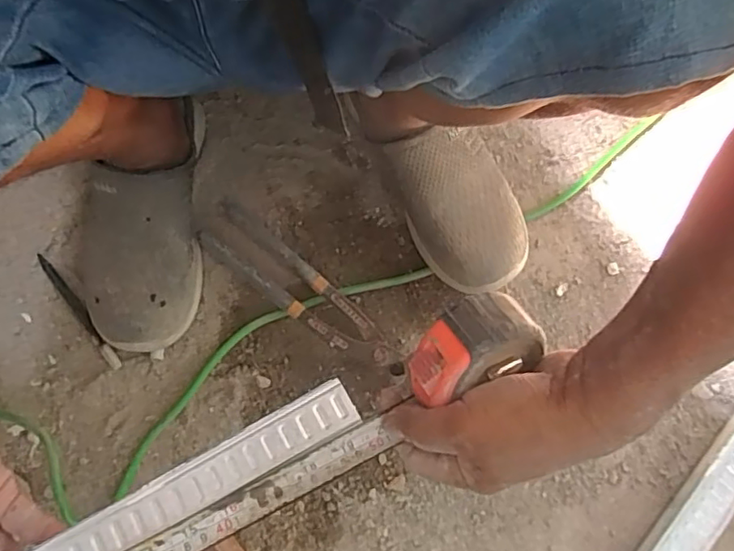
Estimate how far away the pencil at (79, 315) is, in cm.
53.2
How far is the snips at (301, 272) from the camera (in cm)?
53.5
